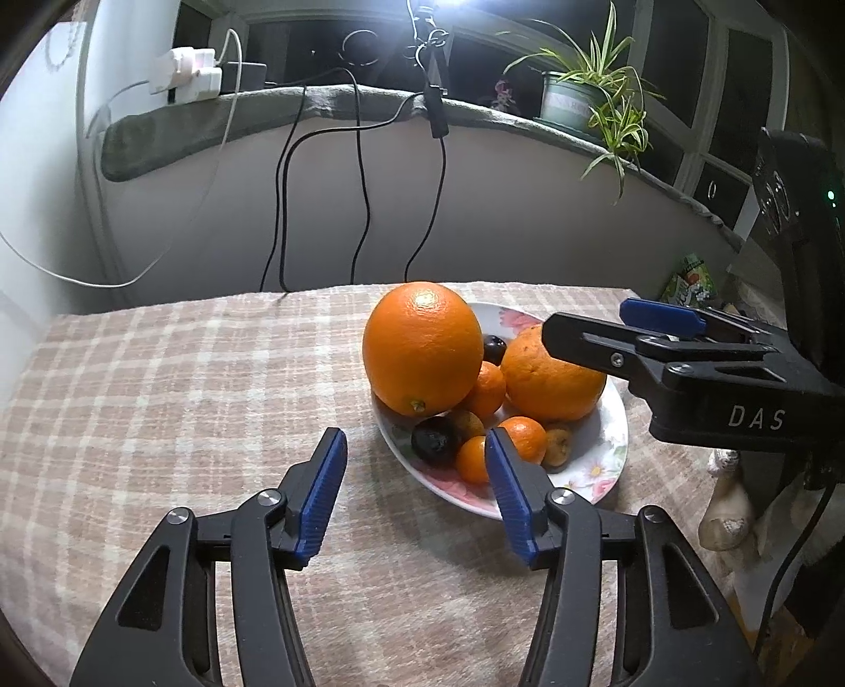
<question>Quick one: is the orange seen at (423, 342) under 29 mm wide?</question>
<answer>no</answer>
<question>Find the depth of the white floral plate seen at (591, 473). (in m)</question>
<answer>0.168</answer>
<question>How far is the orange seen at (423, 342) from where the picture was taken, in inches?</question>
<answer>5.8</answer>
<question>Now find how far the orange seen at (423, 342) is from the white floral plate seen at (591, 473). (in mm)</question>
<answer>131</answer>
